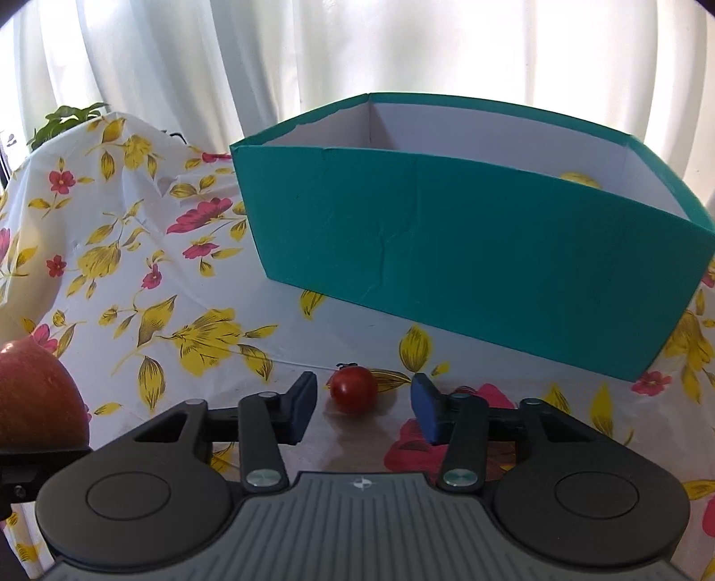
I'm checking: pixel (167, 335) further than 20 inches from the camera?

no

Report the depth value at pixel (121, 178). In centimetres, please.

35.4

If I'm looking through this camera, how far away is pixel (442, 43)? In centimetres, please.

31.1

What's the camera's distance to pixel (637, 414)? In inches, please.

5.4

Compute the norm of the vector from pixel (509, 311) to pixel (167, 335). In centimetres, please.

23.2

